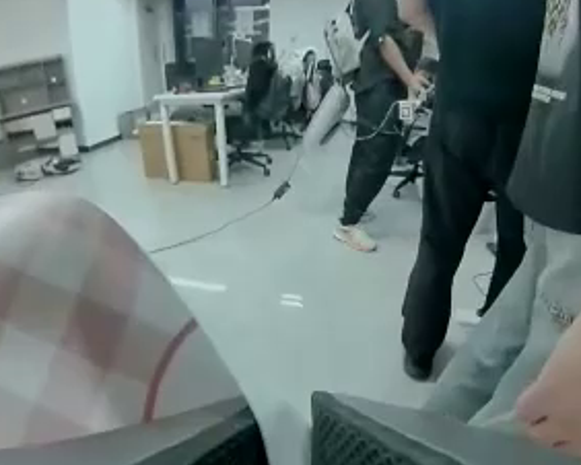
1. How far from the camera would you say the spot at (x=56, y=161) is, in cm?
around 283.8 centimeters
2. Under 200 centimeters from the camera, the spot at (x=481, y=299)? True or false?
true
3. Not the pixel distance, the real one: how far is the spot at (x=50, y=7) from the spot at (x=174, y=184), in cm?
around 290.8 centimeters
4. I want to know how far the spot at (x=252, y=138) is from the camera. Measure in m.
around 2.647 meters
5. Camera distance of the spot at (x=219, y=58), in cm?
around 286.1 centimeters
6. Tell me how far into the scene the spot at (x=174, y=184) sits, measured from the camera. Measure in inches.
around 99.9 inches
